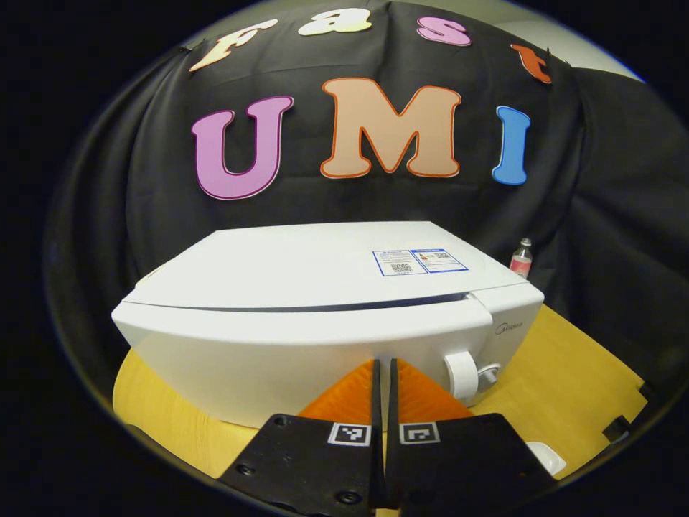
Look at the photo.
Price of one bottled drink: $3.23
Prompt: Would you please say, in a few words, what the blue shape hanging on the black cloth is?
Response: The letter I

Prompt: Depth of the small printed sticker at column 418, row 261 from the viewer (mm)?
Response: roughly 213 mm

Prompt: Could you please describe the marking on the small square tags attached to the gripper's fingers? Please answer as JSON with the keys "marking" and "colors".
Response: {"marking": "blocky square marker pattern", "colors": ["black", "white"]}

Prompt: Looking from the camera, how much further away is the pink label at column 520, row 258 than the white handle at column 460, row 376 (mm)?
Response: roughly 323 mm

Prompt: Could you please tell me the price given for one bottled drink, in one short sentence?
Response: One bottled drink costs $3.23.

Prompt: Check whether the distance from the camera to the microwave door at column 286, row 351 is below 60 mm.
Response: no

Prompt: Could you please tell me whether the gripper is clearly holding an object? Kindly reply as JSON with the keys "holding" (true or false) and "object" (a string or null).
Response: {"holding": false, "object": null}

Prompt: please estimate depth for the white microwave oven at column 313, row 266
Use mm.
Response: roughly 208 mm

